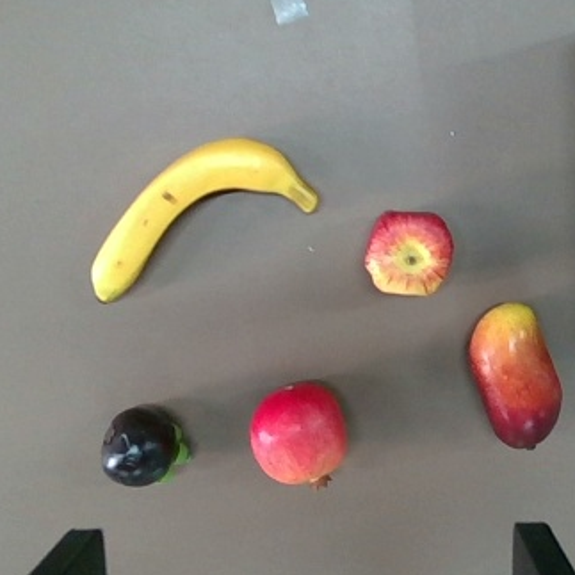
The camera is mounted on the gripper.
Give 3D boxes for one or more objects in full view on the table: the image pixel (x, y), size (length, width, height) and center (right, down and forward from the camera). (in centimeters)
red apple: [298, 433]; [7.4, 7.2, 6.4]; [1.1, 11.3, 56.4] cm
red apple: [511, 364]; [11.5, 6.2, 5.1]; [18.2, 6.9, 54.8] cm

